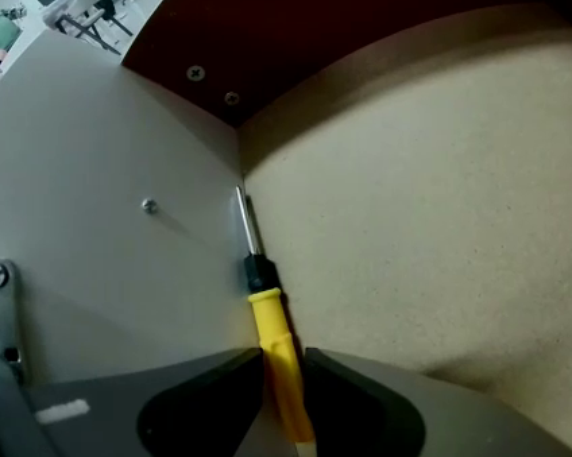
I'd like to know which is nearer the camera: the spot at pixel (417, 317) or the spot at pixel (161, 184). spot at pixel (417, 317)
Say the depth of the spot at pixel (471, 186). Answer in cm. 8.6
Estimate the real-world distance between the spot at pixel (471, 186) and the spot at pixel (300, 421). Answer in cm. 15.6
